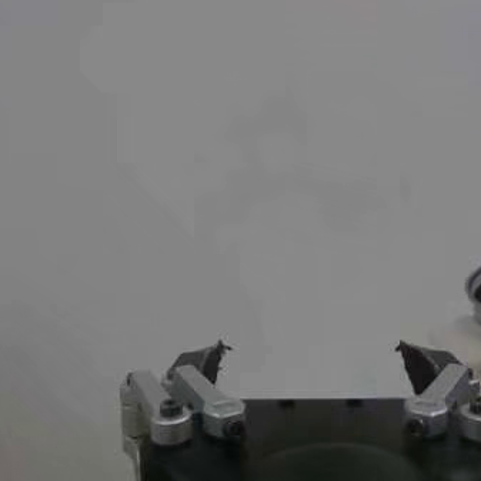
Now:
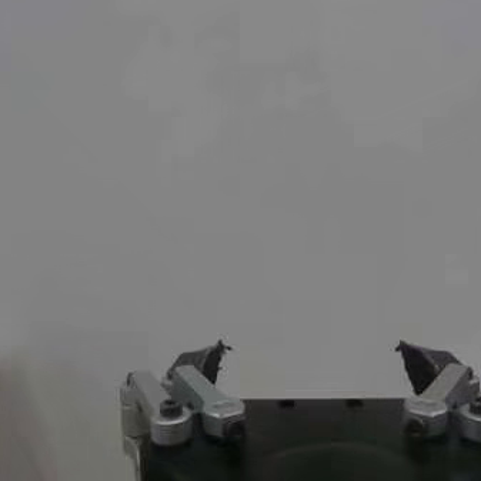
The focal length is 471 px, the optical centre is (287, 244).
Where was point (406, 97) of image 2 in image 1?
[370, 82]
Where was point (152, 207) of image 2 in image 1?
[105, 185]
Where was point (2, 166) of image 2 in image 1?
out of view
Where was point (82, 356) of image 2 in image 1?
[29, 338]
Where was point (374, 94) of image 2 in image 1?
[338, 77]
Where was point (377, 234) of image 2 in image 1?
[337, 221]
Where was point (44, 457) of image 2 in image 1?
out of view
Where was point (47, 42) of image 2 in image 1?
out of view
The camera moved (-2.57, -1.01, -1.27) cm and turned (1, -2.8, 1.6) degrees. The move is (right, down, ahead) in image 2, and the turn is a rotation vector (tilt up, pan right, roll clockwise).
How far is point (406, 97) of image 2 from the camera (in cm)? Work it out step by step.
Match in image 1: (370, 82)
Lens distortion: small
With the camera's turn undone = (370, 82) rotated by (-1, 2.8, -1.6) degrees = (389, 87)
Disparity in x = 389 - 406 = -17 px
Pixels from centre = 389 - 287 = 102 px
Depth = (focal length * move right - pixels from centre * move ahead) / disparity = (471 * (-2.57) - 102 * (-1.27)) / (-17) = (-1210.47 - (-129.54)) / (-17) = -1080.93 / (-17) = 63.6 cm
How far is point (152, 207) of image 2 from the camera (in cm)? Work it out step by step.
Match in image 1: (105, 185)
Lens distortion: small
With the camera's turn undone = (105, 185) rotated by (-1, 2.8, -1.6) degrees = (130, 199)
Disparity in x = 130 - 152 = -22 px
Pixels from centre = 130 - 287 = -157 px
Depth = (focal length * move right - pixels from centre * move ahead) / disparity = (471 * (-2.57) - (-157) * (-1.27)) / (-22) = (-1210.47 - 199.39) / (-22) = -1409.86 / (-22) = 64.1 cm
